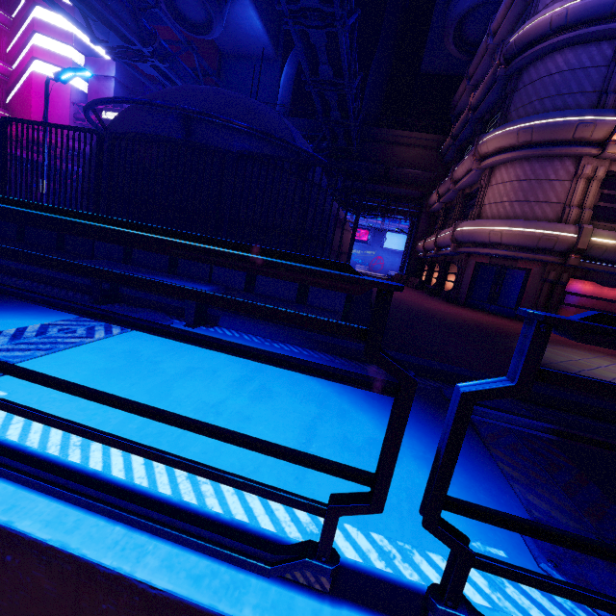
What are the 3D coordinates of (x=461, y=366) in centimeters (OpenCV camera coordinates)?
(249, 94, 499)

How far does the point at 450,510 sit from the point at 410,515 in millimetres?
979

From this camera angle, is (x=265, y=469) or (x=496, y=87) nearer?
(x=265, y=469)

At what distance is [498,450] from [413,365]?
1.83 metres

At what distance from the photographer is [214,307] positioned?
572cm

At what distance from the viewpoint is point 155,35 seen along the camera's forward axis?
13.4 metres

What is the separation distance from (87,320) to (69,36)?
47747 mm

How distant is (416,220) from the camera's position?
121 ft

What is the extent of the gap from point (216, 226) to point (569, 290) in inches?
664

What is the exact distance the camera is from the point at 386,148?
103 feet

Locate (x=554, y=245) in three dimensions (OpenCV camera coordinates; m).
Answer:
(10.98, -2.76, 13.70)

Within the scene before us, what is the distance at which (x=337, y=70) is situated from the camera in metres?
16.9

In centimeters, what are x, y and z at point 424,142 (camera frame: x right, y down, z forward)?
(1177, -1661, 3100)

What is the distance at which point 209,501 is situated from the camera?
170 cm

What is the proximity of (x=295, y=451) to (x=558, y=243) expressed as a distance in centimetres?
1698

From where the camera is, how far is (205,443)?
2.17 meters

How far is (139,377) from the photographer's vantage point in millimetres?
2887

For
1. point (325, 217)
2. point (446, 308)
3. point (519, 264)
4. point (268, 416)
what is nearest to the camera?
point (268, 416)

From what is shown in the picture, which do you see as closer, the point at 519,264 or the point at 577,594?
the point at 577,594

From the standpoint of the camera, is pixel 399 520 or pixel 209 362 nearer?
pixel 399 520

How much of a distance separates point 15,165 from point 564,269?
19.6m

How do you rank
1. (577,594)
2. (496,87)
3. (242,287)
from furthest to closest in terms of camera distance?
(496,87) > (242,287) > (577,594)

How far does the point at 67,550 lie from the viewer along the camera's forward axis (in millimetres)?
1194
